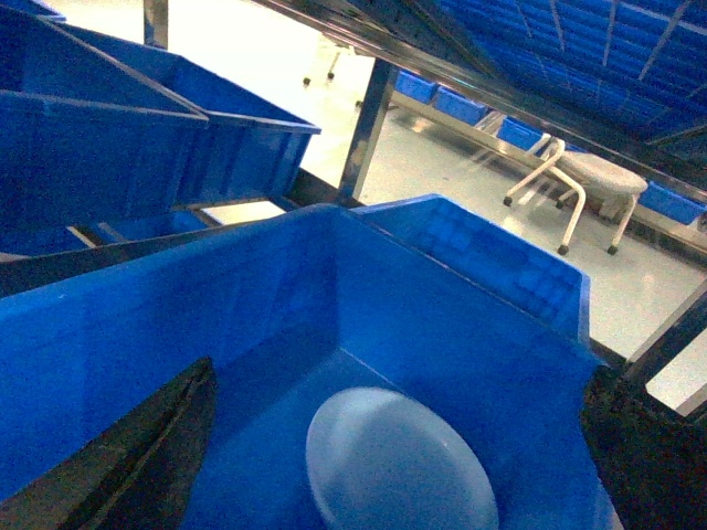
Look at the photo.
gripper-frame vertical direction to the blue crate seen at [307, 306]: down
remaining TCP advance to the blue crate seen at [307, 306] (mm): 366
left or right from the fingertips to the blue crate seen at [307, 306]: left
